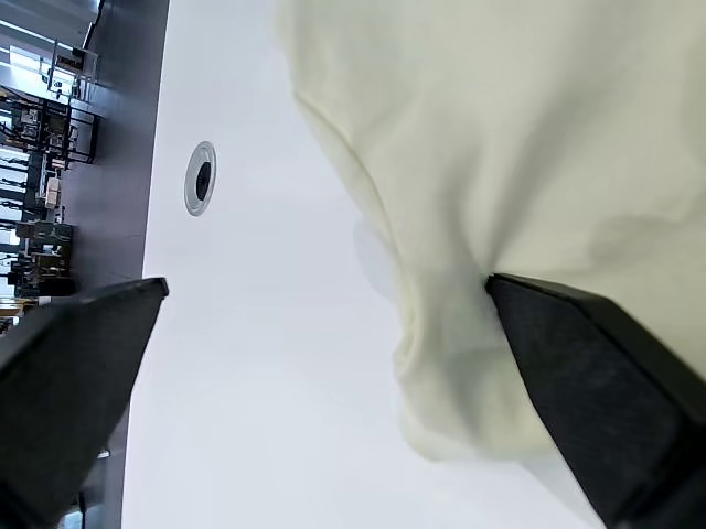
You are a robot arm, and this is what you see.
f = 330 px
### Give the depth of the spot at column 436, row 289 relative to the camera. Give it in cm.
9.4 cm.

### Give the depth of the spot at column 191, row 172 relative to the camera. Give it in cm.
34.4 cm.

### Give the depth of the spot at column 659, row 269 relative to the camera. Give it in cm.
8.1 cm.

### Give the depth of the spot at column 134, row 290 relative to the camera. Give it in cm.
8.5 cm.

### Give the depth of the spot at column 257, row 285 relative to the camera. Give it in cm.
22.9 cm.

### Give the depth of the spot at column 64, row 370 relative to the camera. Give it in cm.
6.0 cm.

